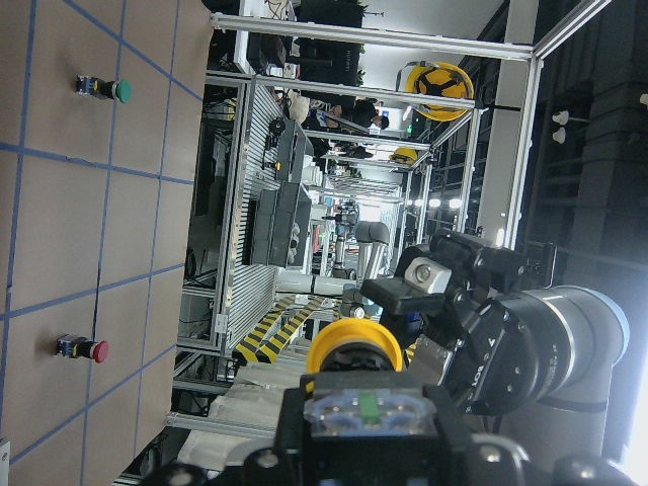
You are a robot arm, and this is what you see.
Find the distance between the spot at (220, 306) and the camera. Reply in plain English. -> It's about 1.966 meters away.
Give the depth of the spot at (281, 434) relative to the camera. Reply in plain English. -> It's 0.126 meters away.
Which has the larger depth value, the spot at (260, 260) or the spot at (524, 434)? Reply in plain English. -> The spot at (260, 260).
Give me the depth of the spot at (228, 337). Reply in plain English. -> The camera is 2.032 meters from the spot at (228, 337).
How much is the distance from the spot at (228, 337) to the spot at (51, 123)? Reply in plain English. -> Looks like 1.438 meters.
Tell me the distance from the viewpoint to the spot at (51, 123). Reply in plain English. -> It's 0.720 meters away.
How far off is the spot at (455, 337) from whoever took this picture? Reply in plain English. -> The depth is 0.249 meters.
